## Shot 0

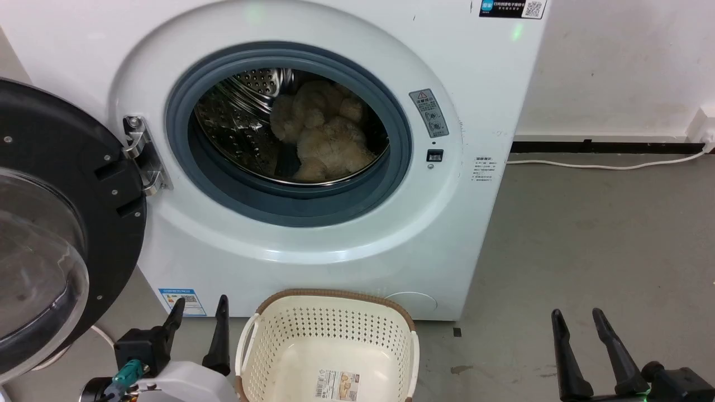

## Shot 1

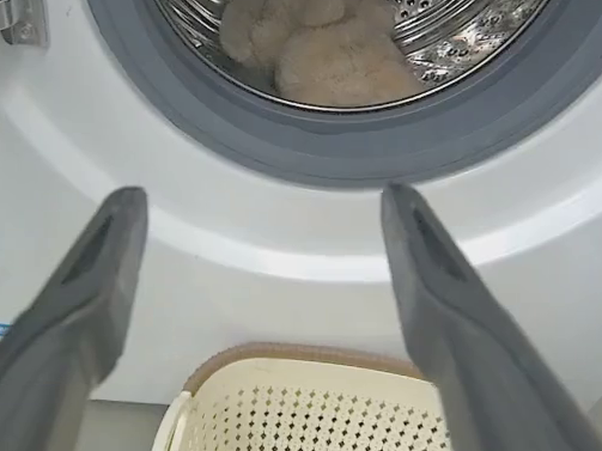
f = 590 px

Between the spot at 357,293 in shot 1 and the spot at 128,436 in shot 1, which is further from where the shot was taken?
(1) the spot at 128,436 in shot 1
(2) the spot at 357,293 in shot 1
(1) the spot at 128,436 in shot 1
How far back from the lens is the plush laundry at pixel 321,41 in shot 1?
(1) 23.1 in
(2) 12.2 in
(1) 23.1 in
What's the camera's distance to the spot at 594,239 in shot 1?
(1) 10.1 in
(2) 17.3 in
(2) 17.3 in
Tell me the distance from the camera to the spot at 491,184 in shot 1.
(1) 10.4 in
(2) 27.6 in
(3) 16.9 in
(3) 16.9 in
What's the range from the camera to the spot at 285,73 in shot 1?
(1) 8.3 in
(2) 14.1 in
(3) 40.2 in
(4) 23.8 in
(4) 23.8 in
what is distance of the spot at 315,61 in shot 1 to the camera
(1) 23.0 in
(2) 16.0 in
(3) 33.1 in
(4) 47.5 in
(1) 23.0 in
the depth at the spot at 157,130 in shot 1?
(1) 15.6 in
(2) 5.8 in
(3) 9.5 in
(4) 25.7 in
(1) 15.6 in
